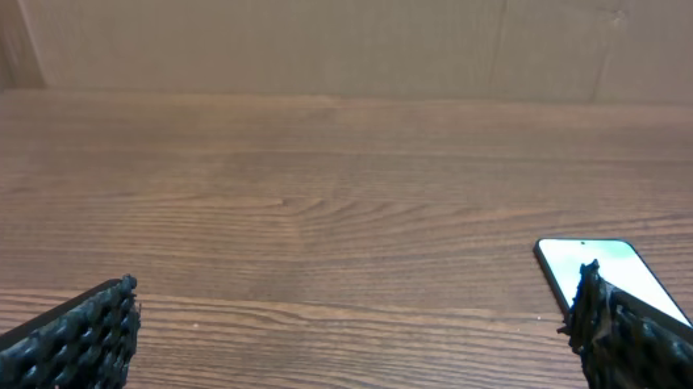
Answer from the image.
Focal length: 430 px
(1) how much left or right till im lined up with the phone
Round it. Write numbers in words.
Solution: Right: eighteen centimetres.
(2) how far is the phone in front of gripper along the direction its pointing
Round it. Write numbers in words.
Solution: Twenty centimetres.
